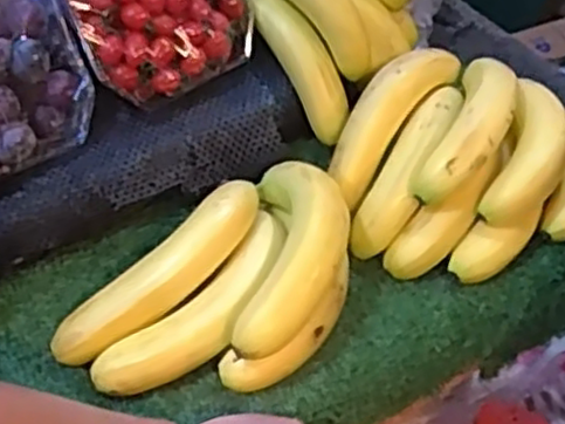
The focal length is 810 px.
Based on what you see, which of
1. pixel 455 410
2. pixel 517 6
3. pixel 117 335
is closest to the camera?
pixel 117 335

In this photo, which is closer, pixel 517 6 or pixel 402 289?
pixel 402 289

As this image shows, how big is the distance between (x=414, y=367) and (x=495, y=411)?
378 millimetres

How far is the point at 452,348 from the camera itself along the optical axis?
562 millimetres

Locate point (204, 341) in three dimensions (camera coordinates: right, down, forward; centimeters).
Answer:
(-5.2, 8.5, 53.4)

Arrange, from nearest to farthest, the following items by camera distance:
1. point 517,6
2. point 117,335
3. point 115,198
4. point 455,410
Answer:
point 117,335 < point 115,198 < point 455,410 < point 517,6

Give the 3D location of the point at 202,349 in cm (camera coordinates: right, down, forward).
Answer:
(-5.3, 9.1, 53.7)

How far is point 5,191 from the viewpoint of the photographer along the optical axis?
1.873 ft

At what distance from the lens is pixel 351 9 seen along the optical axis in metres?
0.608

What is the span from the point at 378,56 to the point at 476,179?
0.143 m

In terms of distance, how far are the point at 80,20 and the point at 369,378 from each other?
1.059ft

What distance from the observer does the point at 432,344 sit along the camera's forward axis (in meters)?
0.557

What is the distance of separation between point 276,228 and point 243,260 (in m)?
0.042

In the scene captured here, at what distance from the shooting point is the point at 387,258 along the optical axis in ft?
1.934

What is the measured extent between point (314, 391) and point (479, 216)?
175mm

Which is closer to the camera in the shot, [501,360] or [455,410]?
[501,360]

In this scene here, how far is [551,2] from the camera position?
197.1 cm

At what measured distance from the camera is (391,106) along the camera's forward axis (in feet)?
1.982

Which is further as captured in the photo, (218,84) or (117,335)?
(218,84)

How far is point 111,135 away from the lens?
0.608 metres

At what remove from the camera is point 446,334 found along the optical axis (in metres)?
0.562

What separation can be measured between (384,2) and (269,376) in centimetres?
33.6

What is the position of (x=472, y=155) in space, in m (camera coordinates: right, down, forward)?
(0.132, -0.039, 0.563)
